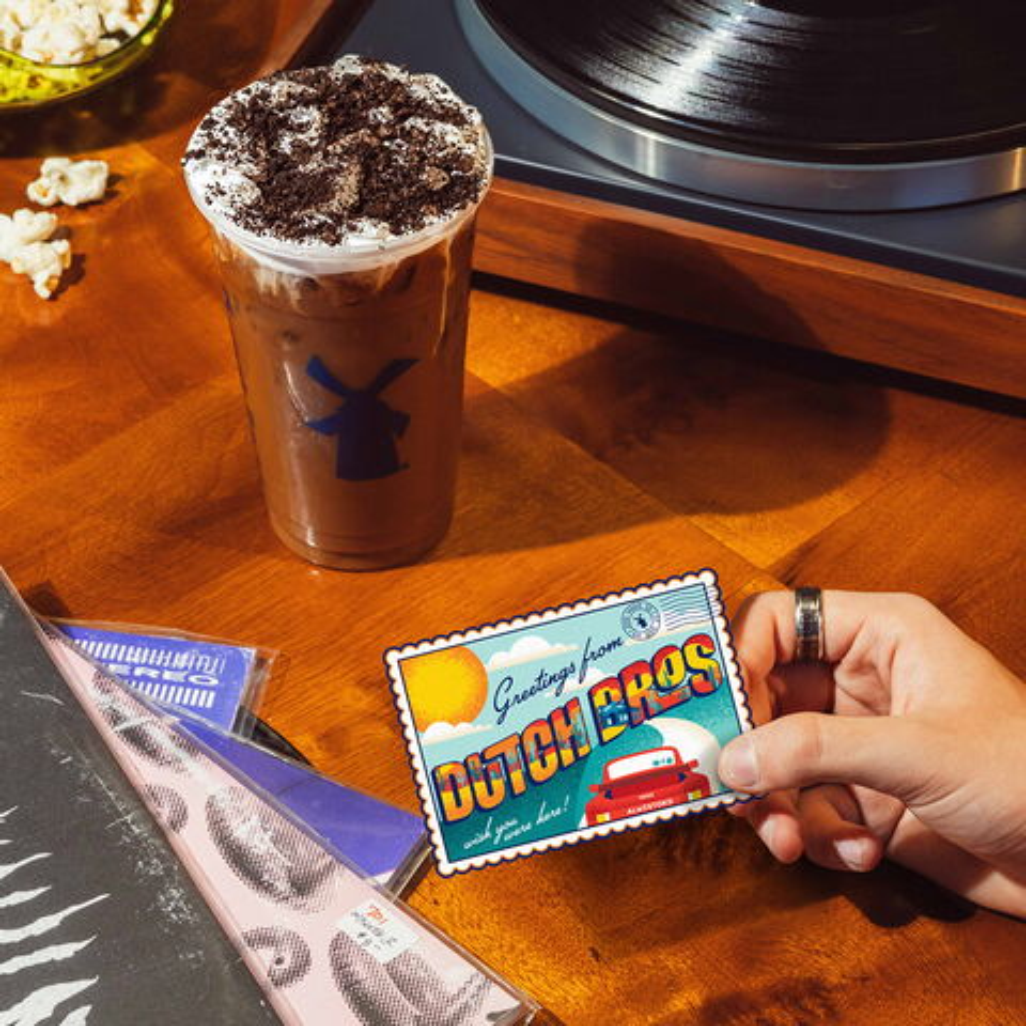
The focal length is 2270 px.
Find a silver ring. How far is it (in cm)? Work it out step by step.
Position in the image: (809, 625)
Edge pixels: (809, 588), (811, 661)
Span in pixels = sqrt((811 - 809)^2 + (661 - 588)^2) = 73 px
True span ≈ 2.1 cm
Distance from the camera = focal length * true span / span in pixels = 2270 * 2.1 / 73 = 65.3 cm
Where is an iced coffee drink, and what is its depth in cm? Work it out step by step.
Position in the image: (347, 293)
Edge pixels: (330, 67), (364, 567)
Span in pixels = sqrt((364 - 330)^2 + (567 - 67)^2) = 501 px
True span ≈ 13.7 cm
Distance from the camera = focal length * true span / span in pixels = 2270 * 13.7 / 501 = 62.1 cm
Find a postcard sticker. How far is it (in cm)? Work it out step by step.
Position in the image: (569, 721)
Edge pixels: (415, 772), (736, 661)
Span in pixels = sqrt((736 - 415)^2 + (772 - 661)^2) = 340 px
True span ≈ 9.6 cm
Distance from the camera = focal length * true span / span in pixels = 2270 * 9.6 / 340 = 64.1 cm
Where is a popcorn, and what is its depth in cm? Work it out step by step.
Position in the image: (69, 182)
Edge pixels: (26, 189), (105, 176)
Span in pixels = sqrt((105 - 26)^2 + (189 - 176)^2) = 80 px
True span ≈ 2.8 cm
Distance from the camera = focal length * true span / span in pixels = 2270 * 2.8 / 80 = 79.5 cm
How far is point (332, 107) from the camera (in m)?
0.625
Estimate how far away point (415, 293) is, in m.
0.614
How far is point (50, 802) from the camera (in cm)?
62.7
